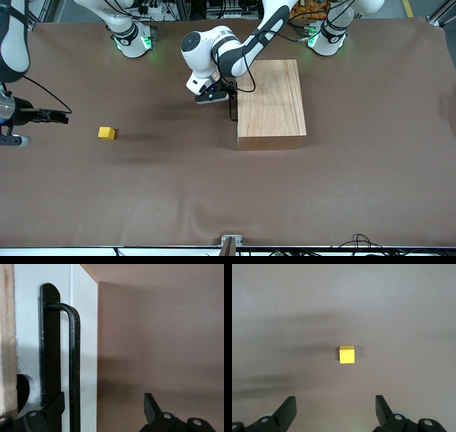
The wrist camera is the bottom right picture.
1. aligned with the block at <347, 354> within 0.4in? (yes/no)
No.
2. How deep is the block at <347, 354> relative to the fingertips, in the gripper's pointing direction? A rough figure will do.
Around 12in.
